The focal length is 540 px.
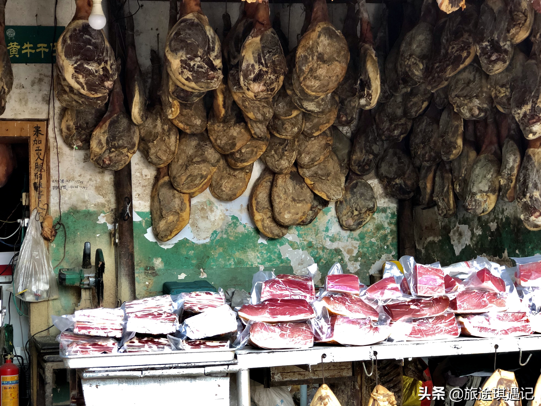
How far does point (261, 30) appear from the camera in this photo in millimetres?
3778

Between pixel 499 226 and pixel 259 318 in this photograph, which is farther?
pixel 499 226

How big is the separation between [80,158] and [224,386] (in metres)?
2.75

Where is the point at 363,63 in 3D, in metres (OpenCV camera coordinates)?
(0.69, -1.04, 4.06)

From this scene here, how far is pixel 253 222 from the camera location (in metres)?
5.03

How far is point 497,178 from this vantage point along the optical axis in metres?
3.89

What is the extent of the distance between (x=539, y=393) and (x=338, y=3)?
362 cm

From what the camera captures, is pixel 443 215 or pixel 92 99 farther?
pixel 443 215

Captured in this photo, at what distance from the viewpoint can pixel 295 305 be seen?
2.79 m

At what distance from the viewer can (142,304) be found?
272 centimetres

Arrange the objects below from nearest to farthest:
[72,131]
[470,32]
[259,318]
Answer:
1. [259,318]
2. [470,32]
3. [72,131]

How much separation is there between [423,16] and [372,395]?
2.81m

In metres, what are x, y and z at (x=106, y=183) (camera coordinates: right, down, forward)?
(-1.41, -0.17, 4.68)

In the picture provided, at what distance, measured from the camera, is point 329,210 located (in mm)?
5212

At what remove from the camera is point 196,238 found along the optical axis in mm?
4899

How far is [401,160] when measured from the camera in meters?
5.07

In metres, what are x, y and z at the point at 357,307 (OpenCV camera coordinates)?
(0.45, 0.54, 2.83)

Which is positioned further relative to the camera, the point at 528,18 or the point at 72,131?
the point at 72,131

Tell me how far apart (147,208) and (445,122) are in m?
2.61

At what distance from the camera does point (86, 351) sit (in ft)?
8.11

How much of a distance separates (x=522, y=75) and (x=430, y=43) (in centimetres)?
77

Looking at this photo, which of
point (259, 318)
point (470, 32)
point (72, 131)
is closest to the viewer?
point (259, 318)

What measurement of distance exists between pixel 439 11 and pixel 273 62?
133cm
